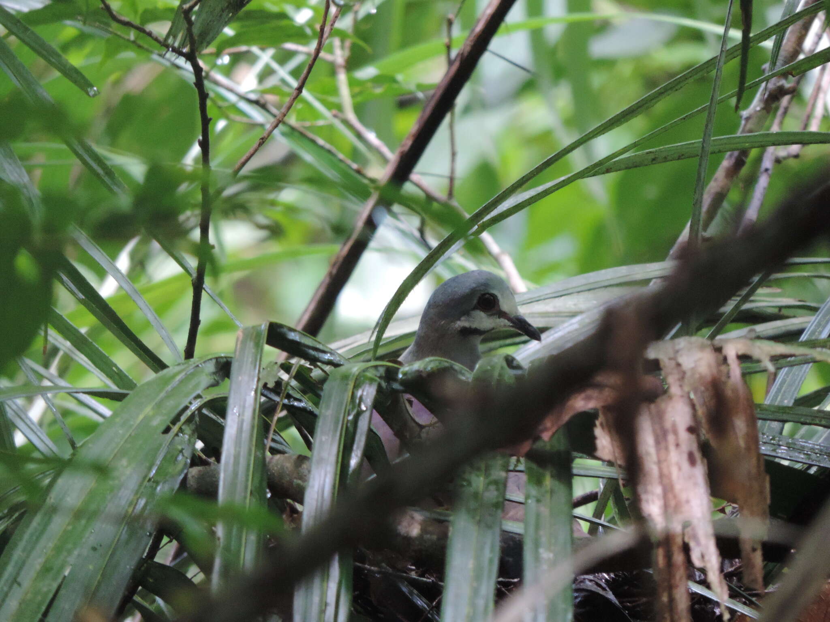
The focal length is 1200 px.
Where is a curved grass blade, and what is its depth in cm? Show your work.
Location: (241, 460)
Endpoints: (224, 587), (251, 326)
Size in the image = sqrt((251 - 224)**2 + (587 - 326)**2) = 262 px
Physical size ~ 10.5 cm
Distance = focal length * physical size / size in the image = 1200 * 10.5 / 262 = 48.1 cm
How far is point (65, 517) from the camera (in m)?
0.465
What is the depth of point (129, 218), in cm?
40.5
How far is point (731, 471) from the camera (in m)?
0.447
